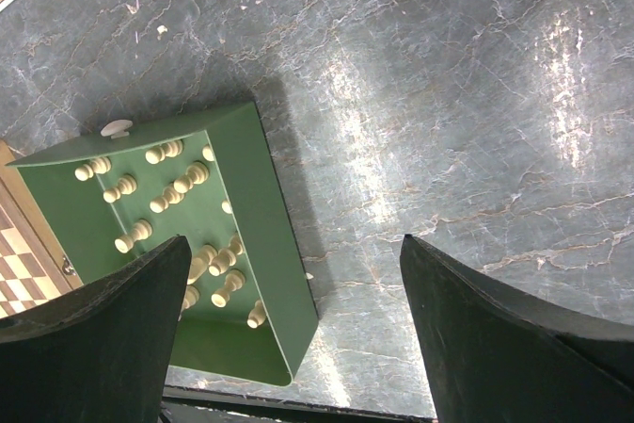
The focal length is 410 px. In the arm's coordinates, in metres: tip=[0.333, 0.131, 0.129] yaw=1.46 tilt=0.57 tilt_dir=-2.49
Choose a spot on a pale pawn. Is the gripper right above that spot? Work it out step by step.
Pale pawn: at (235, 279)
Where the gripper would land: (375, 143)
Error right in the picture ≈ -0.106 m
Error up in the picture ≈ -0.132 m
Picture right, in the arm's axes = (cos(yaw), sin(yaw)) = (cos(1.46), sin(1.46)) = (0.111, 0.994)
Picture up, in the arm's axes = (-sin(yaw), cos(yaw)) = (-0.994, 0.111)
Move = error right × picture right + error up × picture up = -0.106 × (0.111, 0.994) + (-0.132) × (-0.994, 0.111) = (0.119, -0.120) m
Goal = tip + move = (0.333, 0.131) + (0.119, -0.120) = (0.452, 0.011) m
Distance to move = √(0.119² + (-0.120)²) = 0.169 m
Lined up (within 0.02 m)? 0.169 ≥ 0.02, so no
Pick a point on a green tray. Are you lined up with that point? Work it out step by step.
Green tray: at (219, 347)
Where the gripper would land: (375, 143)
Error right in the picture ≈ -0.113 m
Error up in the picture ≈ -0.190 m
Picture right, in the arm's axes = (cos(yaw), sin(yaw)) = (cos(1.46), sin(1.46)) = (0.111, 0.994)
Picture up, in the arm's axes = (-sin(yaw), cos(yaw)) = (-0.994, 0.111)
Move = error right × picture right + error up × picture up = -0.113 × (0.111, 0.994) + (-0.190) × (-0.994, 0.111) = (0.176, -0.133) m
Goal = tip + move = (0.333, 0.131) + (0.176, -0.133) = (0.509, -0.002) m
Distance to move = √(0.176² + (-0.133)²) = 0.221 m
Lined up (within 0.02 m)? 0.221 ≥ 0.02, so no
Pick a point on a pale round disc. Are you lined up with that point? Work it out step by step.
Pale round disc: at (117, 126)
Where the gripper would land: (375, 143)
Error right in the picture ≈ -0.164 m
Error up in the picture ≈ 0.004 m
Picture right, in the arm's axes = (cos(yaw), sin(yaw)) = (cos(1.46), sin(1.46)) = (0.111, 0.994)
Picture up, in the arm's axes = (-sin(yaw), cos(yaw)) = (-0.994, 0.111)
Move = error right × picture right + error up × picture up = -0.164 × (0.111, 0.994) + 0.004 × (-0.994, 0.111) = (-0.022, -0.163) m
Goal = tip + move = (0.333, 0.131) + (-0.022, -0.163) = (0.311, -0.032) m
Distance to move = √((-0.022)² + (-0.163)²) = 0.164 m
Lined up (within 0.02 m)? 0.164 ≥ 0.02, so no
